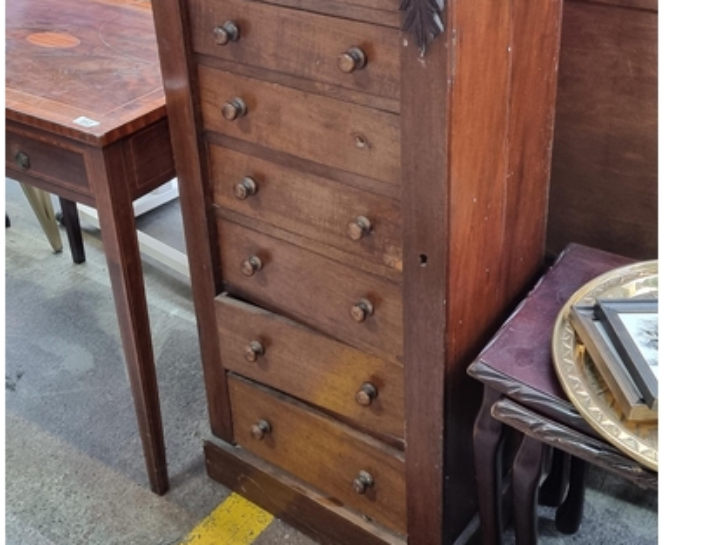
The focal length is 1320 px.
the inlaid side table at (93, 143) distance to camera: 233.0 centimeters
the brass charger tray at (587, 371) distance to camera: 209.8 centimeters
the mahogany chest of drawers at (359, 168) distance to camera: 213.1 centimeters
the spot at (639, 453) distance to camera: 194.6 centimeters
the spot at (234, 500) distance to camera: 273.7 centimeters
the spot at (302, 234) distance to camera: 228.6 centimeters
